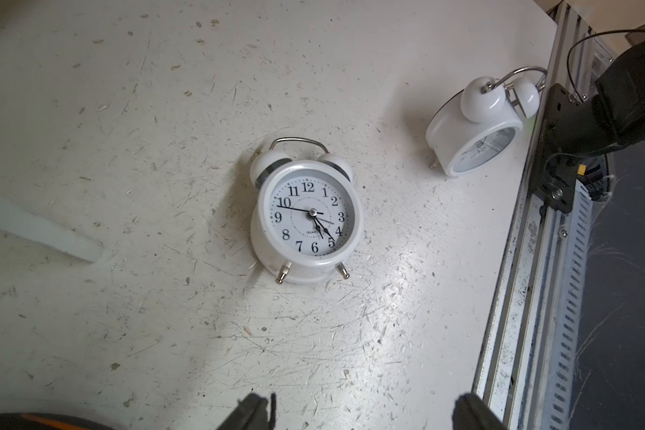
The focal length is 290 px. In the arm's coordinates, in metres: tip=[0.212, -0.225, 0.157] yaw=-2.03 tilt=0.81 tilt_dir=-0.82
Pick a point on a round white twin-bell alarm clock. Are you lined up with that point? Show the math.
Round white twin-bell alarm clock: pixel (306, 219)
Going straight down, the gripper lands at: (298, 364)
Offset right in the picture ~ -0.007 m, ignoring height (the point only appears right of the landing spot because of the viewpoint)
Offset up in the picture ~ 0.100 m
Picture right, in the arm's axes = (cos(yaw), sin(yaw)) = (cos(-2.03), sin(-2.03)) = (-0.443, -0.896)
Picture up, in the arm's axes = (-sin(yaw), cos(yaw)) = (0.896, -0.443)
Move = offset right * picture right + offset up * picture up = -0.007 * (-0.443, -0.896) + 0.100 * (0.896, -0.443) = (0.093, -0.038) m
New position = tip + move = (0.212, -0.225) + (0.093, -0.038) = (0.305, -0.263) m
Distance to move = sqrt(0.093**2 + (-0.038)**2) = 0.100 m
Lined up (within 0.02 m)? 0.100 >= 0.02, so no
